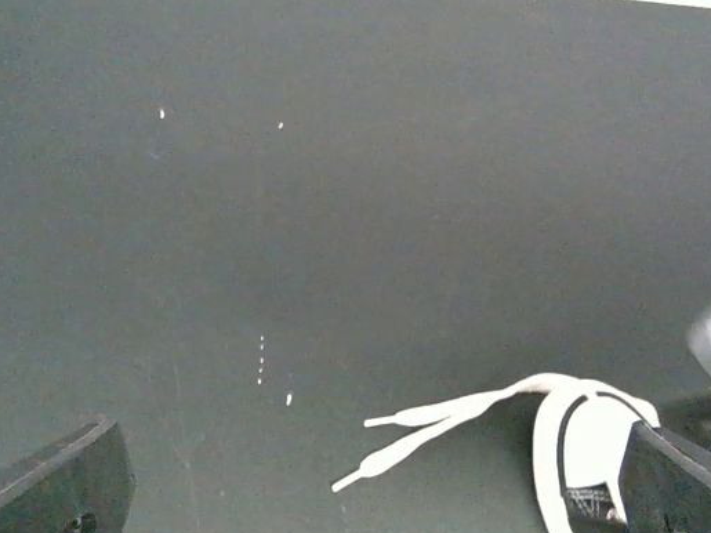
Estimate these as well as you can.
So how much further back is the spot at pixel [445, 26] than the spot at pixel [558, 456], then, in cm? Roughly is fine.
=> About 19 centimetres
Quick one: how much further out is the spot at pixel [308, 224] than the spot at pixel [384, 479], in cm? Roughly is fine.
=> About 7 centimetres
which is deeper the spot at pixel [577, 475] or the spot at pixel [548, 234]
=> The spot at pixel [548, 234]
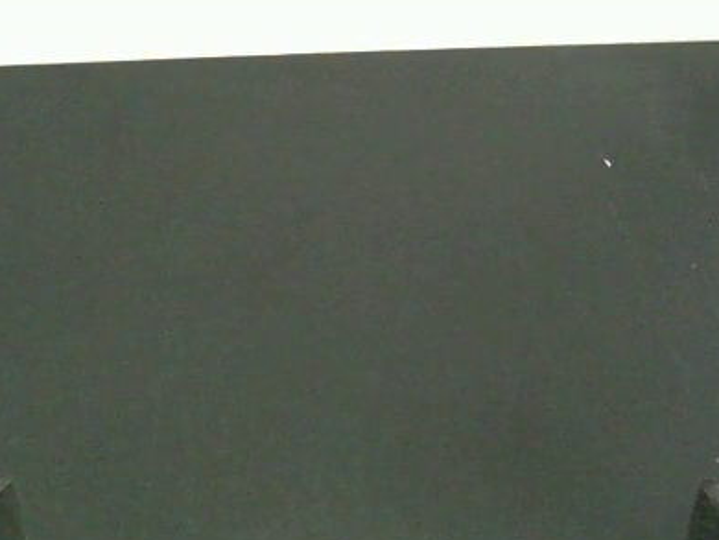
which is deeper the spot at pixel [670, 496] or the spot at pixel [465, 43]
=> The spot at pixel [465, 43]
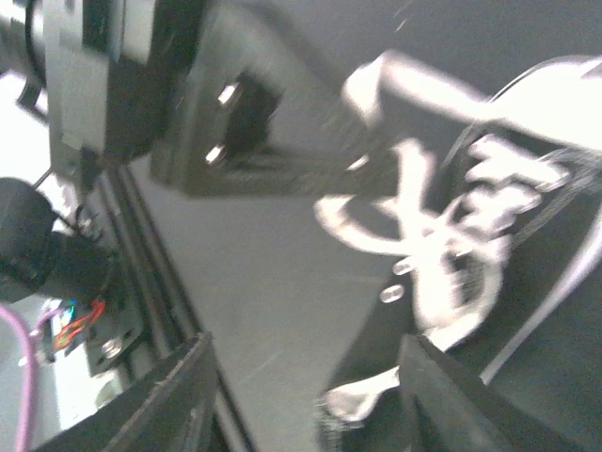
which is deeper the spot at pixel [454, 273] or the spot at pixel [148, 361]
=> The spot at pixel [148, 361]
